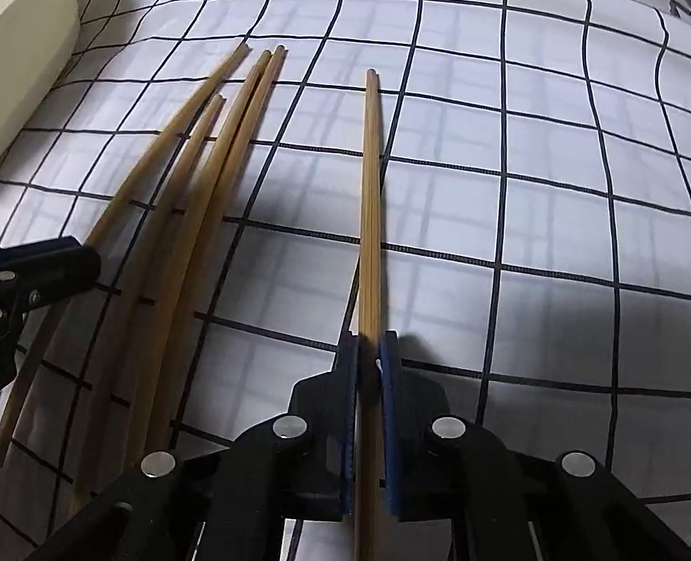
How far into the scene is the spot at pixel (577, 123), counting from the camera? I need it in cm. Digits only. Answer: 15.8
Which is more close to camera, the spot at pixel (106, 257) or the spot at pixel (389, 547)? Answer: spot at pixel (389, 547)
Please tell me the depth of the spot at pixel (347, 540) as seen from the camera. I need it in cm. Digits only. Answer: 10.7
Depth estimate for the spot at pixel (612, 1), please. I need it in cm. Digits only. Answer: 15.1
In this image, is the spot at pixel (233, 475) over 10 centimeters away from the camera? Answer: nope
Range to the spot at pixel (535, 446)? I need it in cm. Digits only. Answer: 11.2
